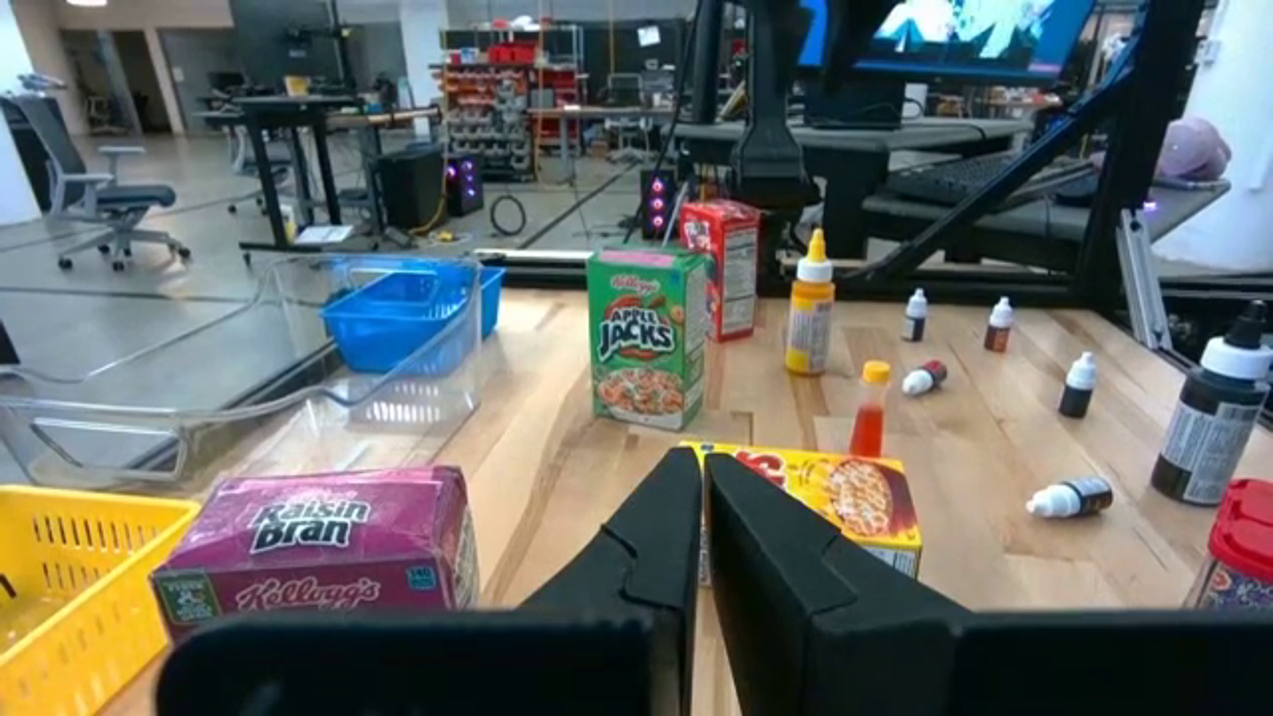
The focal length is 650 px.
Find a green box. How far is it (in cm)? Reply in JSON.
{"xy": [647, 285], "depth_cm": 45.3}
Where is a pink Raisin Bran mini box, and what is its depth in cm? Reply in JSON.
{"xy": [351, 539], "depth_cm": 17.7}
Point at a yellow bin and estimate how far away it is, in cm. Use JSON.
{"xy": [86, 539], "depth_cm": 32.9}
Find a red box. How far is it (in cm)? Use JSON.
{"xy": [719, 221], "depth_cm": 60.0}
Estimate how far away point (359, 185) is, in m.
3.629
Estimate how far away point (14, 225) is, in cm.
341.2
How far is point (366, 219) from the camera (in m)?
3.423
